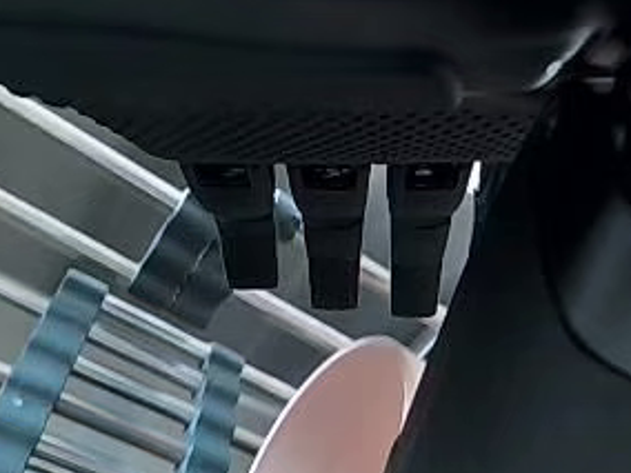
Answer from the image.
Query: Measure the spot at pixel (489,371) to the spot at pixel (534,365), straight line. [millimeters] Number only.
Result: 5
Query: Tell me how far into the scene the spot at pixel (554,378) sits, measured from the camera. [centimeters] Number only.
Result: 5.6
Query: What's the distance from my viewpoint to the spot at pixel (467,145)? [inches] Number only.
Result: 3.2
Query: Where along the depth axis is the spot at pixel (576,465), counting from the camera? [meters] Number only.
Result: 0.058
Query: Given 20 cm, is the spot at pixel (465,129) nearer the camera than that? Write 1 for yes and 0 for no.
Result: 1
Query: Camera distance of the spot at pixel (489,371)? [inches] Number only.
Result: 2.4
